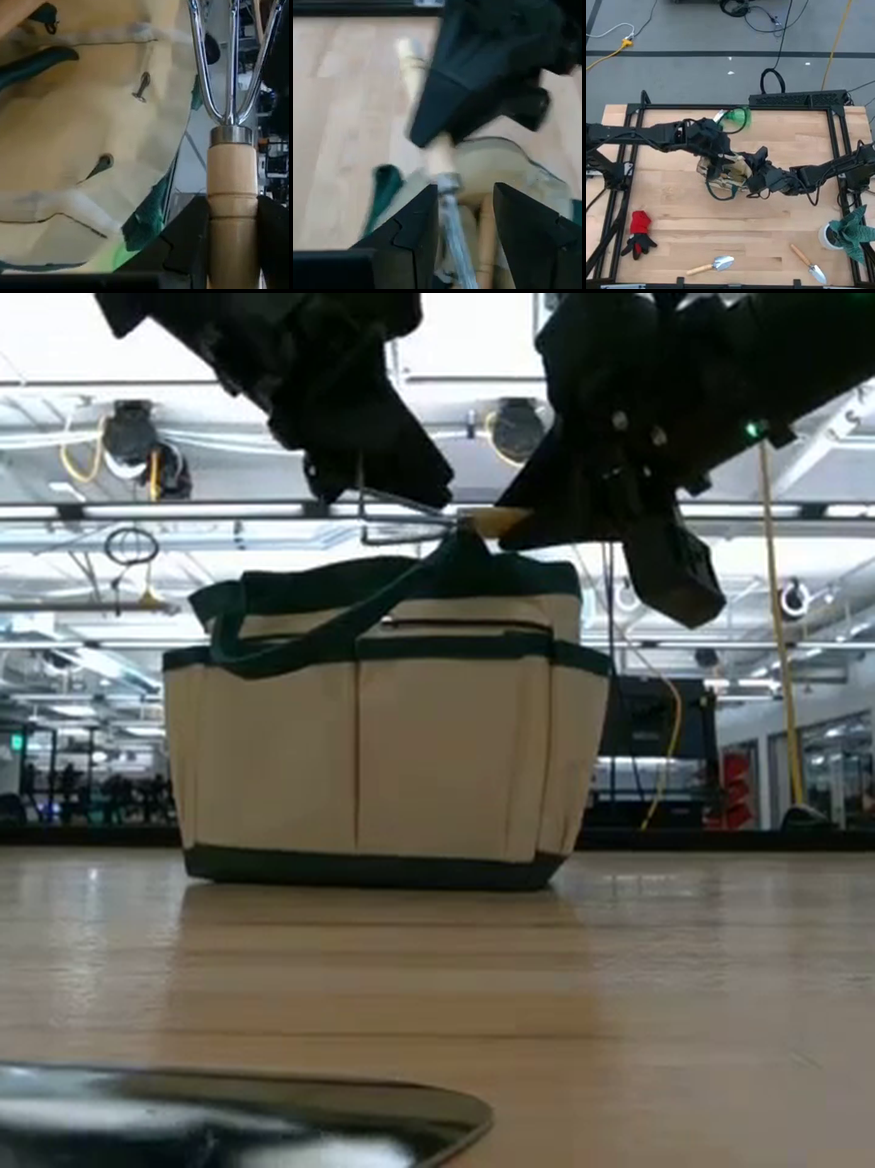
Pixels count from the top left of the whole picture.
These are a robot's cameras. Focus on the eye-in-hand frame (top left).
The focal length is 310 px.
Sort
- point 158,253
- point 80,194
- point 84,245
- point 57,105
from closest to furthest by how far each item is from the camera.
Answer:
point 158,253
point 84,245
point 80,194
point 57,105

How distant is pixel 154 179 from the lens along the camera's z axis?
15.5 centimetres

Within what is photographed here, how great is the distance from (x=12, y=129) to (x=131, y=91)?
75 mm

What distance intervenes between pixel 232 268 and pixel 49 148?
0.12m

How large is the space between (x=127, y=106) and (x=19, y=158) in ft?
0.21

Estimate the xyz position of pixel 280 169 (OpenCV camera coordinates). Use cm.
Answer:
(254.9, 46.8, 550.2)

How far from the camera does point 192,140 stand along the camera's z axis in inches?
126.45

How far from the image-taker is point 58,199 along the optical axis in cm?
12.8

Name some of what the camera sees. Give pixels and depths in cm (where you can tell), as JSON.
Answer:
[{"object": "tines", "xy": [233, 49]}, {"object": "wooden-handled silver fork-rake", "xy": [229, 124], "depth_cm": 10.0}]

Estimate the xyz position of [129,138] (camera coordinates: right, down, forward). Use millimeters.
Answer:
(-8, -3, 174)

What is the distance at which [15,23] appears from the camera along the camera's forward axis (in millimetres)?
199

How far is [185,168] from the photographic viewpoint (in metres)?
3.04

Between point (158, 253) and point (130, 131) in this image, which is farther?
point (130, 131)

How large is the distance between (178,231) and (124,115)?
0.12 metres

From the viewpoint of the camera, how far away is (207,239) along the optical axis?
3.32 inches

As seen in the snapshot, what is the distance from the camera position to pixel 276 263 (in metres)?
0.07

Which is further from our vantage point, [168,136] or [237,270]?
[168,136]

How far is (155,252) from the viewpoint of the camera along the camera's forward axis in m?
0.07
